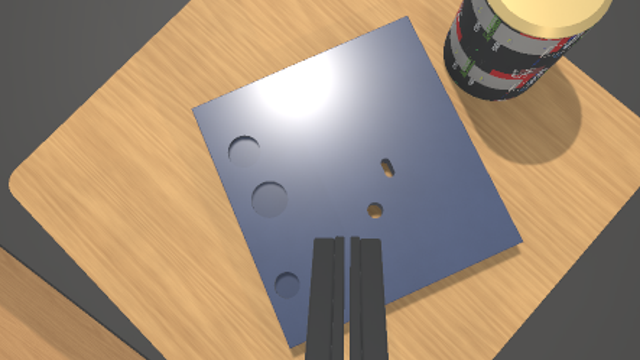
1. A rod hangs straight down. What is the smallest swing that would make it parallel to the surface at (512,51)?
0 deg.
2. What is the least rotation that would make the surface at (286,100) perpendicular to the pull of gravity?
0 deg.
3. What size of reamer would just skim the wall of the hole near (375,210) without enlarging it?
0.4in.
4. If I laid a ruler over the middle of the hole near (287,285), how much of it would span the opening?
0.6in.
